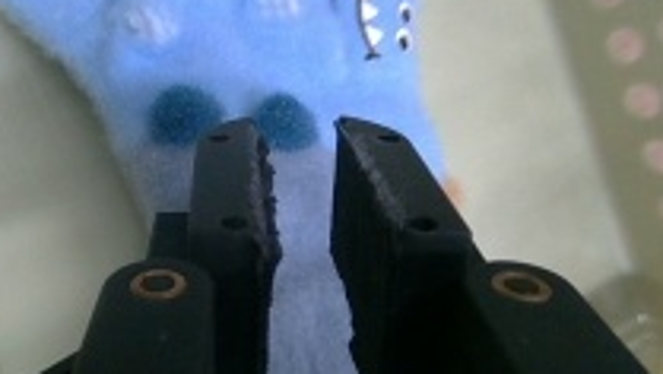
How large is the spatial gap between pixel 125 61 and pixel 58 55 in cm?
1.5

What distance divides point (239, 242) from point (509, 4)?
0.504 feet

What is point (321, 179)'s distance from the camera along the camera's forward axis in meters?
0.135

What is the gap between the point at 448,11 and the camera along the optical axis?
191mm

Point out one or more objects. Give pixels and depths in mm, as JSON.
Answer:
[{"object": "blue glove", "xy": [252, 23], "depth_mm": 142}]

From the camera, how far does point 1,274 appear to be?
0.143m

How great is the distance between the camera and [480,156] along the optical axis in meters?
0.194

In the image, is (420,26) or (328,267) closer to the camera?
(328,267)

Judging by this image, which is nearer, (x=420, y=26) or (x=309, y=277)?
(x=309, y=277)

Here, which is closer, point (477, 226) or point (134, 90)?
point (134, 90)

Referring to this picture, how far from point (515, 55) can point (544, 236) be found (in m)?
0.051

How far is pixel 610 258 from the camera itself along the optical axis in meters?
0.211

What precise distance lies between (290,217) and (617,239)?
0.397 ft

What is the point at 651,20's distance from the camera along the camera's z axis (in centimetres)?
17.7

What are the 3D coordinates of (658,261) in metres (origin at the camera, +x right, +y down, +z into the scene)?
(0.088, 0.020, 0.203)

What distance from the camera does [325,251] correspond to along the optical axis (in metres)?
0.129

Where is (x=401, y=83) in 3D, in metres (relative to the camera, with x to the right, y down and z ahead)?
(0.015, -0.024, 0.159)

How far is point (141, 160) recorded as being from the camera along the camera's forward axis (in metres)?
0.128
